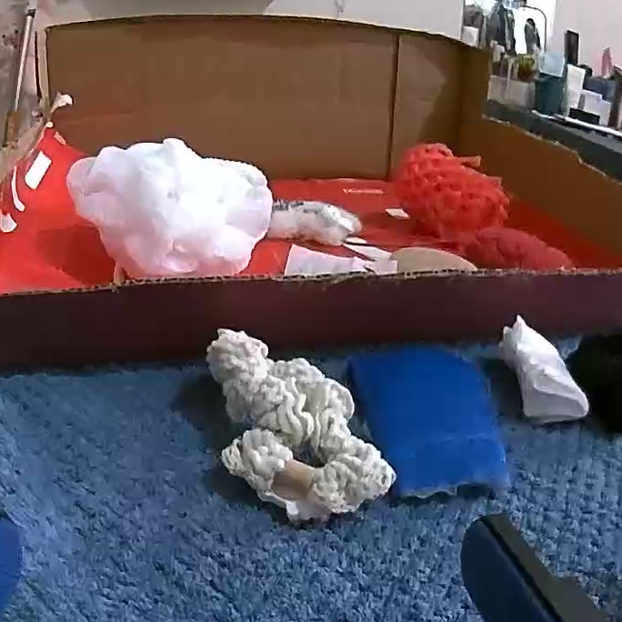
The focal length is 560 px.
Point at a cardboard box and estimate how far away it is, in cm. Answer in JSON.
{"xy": [300, 98], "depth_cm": 41.5}
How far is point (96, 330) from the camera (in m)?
0.207
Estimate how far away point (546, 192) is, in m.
0.347
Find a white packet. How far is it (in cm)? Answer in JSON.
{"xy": [548, 390], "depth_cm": 19.2}
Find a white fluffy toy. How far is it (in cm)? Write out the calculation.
Position in the image: (295, 410)
Endpoints: (248, 483), (327, 378)
Apparent size = √((327 - 248)² + (483 - 378)²) = 131 px
Actual size ≈ 4.2 cm
Depth = focal length · actual size / apparent size = 560 · 4.2 / 131 = 18.0 cm
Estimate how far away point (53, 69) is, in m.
0.368
